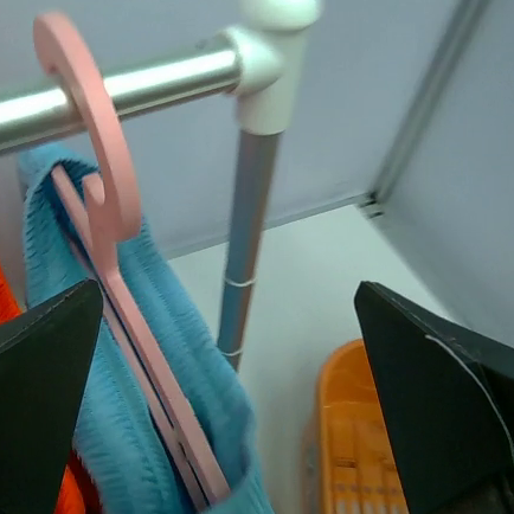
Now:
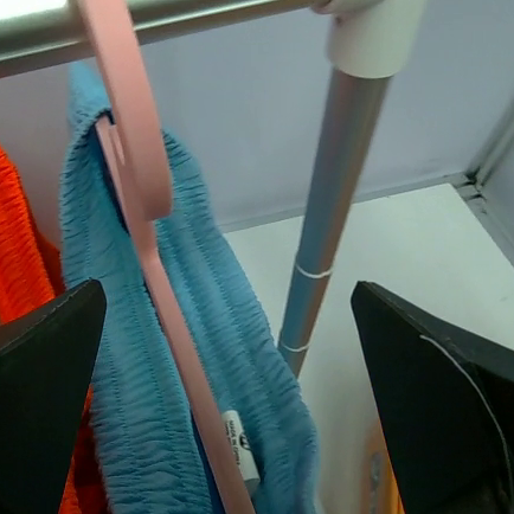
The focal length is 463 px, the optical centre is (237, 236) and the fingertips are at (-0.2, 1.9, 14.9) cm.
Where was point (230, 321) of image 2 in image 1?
[175, 329]
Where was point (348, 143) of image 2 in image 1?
[255, 181]
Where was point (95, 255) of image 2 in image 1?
[55, 283]
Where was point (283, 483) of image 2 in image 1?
[231, 448]
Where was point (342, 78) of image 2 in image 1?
[247, 136]
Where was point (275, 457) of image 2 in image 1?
[222, 430]
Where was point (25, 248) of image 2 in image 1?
out of view
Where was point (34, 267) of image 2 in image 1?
[3, 296]
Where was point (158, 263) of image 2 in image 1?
[120, 278]
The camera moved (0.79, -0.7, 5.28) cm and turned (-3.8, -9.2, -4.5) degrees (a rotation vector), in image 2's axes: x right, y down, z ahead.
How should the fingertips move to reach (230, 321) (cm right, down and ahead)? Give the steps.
In image 1: (175, 329)
Lens distortion: small
Without the rotation = (175, 329) rotated by (3.8, 9.2, 4.5) degrees = (244, 295)
Disparity in y = 295 - 321 = -26 px
Pixels from centre = 295 - 236 = 59 px
Depth = (focal length * move down - pixels from centre * move ahead) / disparity = (463 * (-0.7) - 59 * 5.28) / (-26) = (-324.1 - 311.52) / (-26) = -635.62 / (-26) = 24.4 cm
Right of the camera = (x - centre x) * depth / focal length = (230 - 237) * 24.4 / 463 = -0.4 cm
Down from the camera = (y - centre y) * depth / focal length = (321 - 236) * 24.4 / 463 = 4.5 cm
From the fingertips = (right, down, depth) - fingertips = (-0.4, 4.5, 24.4) - (-0.2, 1.9, 14.9) = (-0.2, 2.6, 9.5) cm
Would closing now pinch that exact spot? no
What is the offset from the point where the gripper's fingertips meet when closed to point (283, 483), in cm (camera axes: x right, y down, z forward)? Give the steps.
In image 1: (231, 448)
Lens distortion: small
Without the rotation = (231, 448) rotated by (3.8, 9.2, 4.5) degrees = (290, 415)
Disparity in y = 415 - 483 = -68 px
Pixels from centre = 415 - 236 = 179 px
Depth = (focal length * move down - pixels from centre * move ahead) / disparity = (463 * (-0.7) - 179 * 5.28) / (-68) = (-324.1 - 945.12) / (-68) = -1269.22 / (-68) = 18.7 cm
Right of the camera = (x - centre x) * depth / focal length = (283 - 237) * 18.7 / 463 = 1.9 cm
Down from the camera = (y - centre y) * depth / focal length = (483 - 236) * 18.7 / 463 = 10.0 cm
From the fingertips = (right, down, depth) - fingertips = (1.9, 10.0, 18.7) - (-0.2, 1.9, 14.9) = (2.1, 8.1, 3.8) cm
Would closing now pinch that exact spot? no
